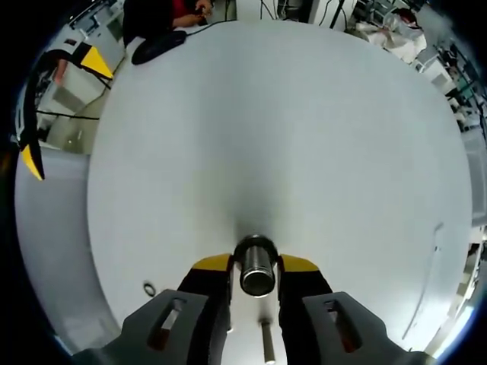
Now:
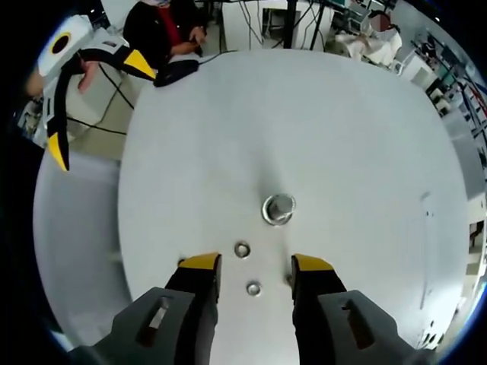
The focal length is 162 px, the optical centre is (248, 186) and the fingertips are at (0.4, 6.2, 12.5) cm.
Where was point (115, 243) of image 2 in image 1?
[86, 239]
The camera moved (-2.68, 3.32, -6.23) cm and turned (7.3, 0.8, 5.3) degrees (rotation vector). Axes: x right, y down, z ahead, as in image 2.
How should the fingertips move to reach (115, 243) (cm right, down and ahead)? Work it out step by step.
Same point in image 1: (86, 239)
Lens distortion: too large to triangulate
Depth by eye ≈ 19.5 cm
Right of the camera ≈ -23.1 cm
Down from the camera ≈ 10.0 cm
From the fingertips = (right, down, depth) − fingertips = (-23.1, 10.0, 19.5) − (0.4, 6.2, 12.5) = (-23.5, 3.8, 7.0) cm
Between the fingers? no
